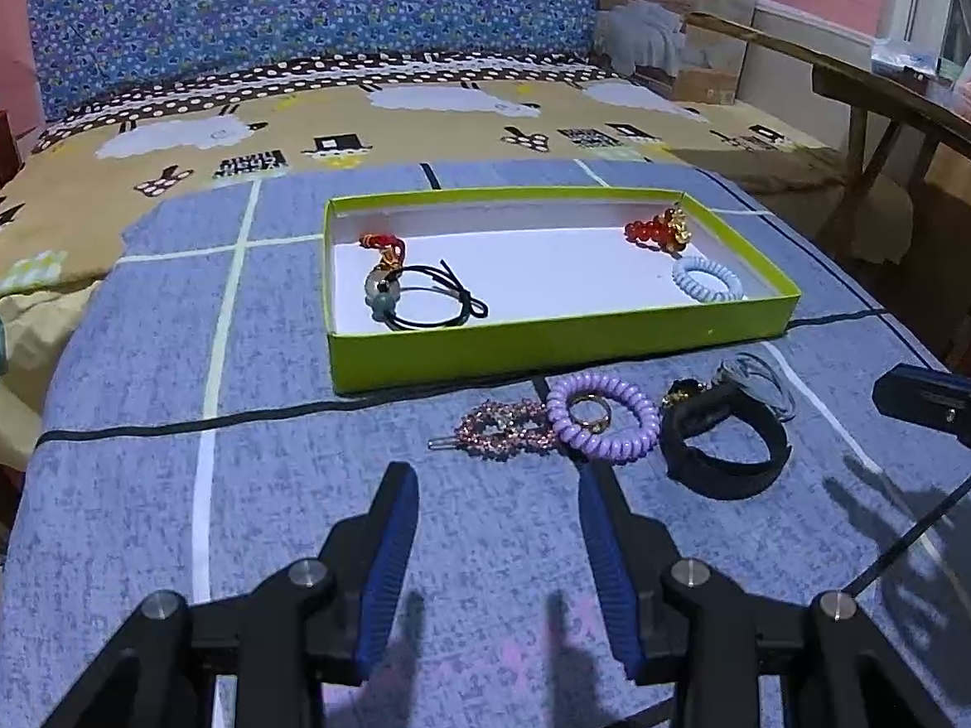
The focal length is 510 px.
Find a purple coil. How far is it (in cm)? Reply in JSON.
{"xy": [596, 445], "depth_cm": 20.5}
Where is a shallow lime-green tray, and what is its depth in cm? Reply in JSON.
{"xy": [431, 355], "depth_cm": 22.6}
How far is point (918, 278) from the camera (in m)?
0.956
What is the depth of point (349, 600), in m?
0.071
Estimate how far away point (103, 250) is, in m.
0.415
